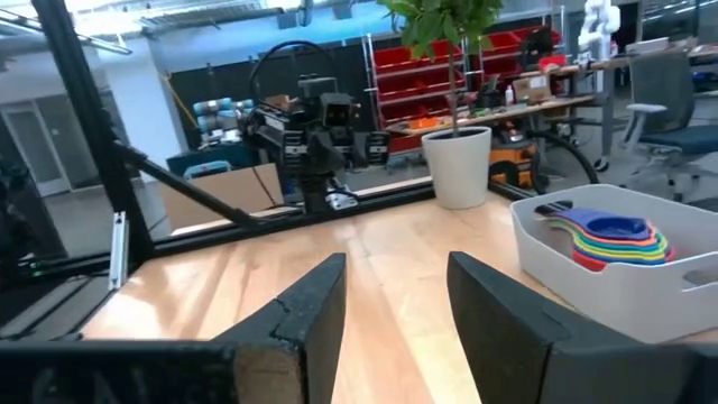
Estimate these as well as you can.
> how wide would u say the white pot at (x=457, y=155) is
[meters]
~0.113 m
